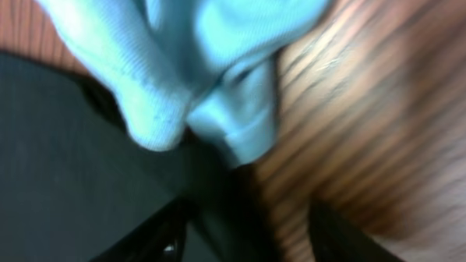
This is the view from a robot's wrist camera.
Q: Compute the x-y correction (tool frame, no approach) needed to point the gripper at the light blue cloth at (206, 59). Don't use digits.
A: Left: twelve millimetres, then up: fifty-six millimetres
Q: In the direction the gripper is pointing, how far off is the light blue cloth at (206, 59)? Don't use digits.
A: Five millimetres
